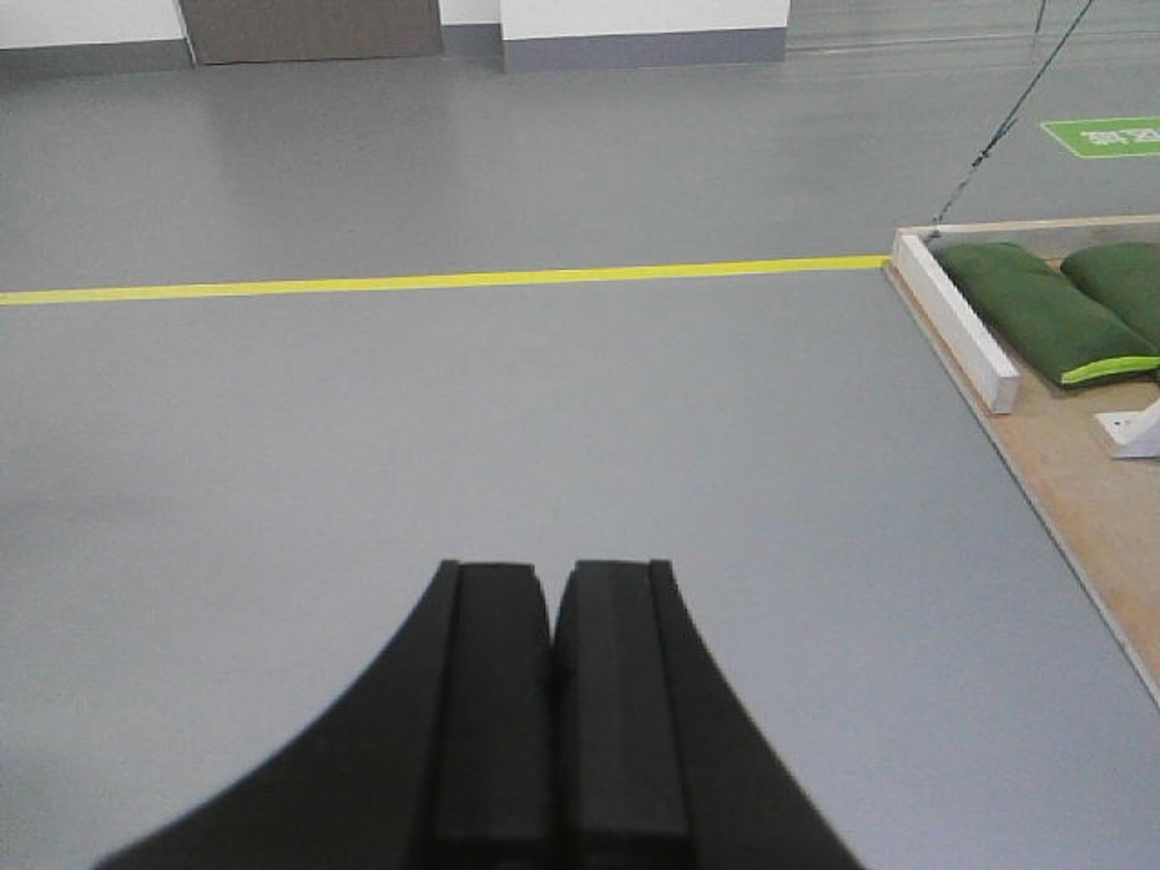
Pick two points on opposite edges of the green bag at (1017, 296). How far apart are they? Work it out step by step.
True size ≈ 40.4 cm
Opposite edges: (952, 246), (1123, 378)
Apparent size = √((1123 − 952)² + (378 − 246)²) = 216 px
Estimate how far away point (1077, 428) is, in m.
1.440
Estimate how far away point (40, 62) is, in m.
3.384
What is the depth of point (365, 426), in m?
1.577
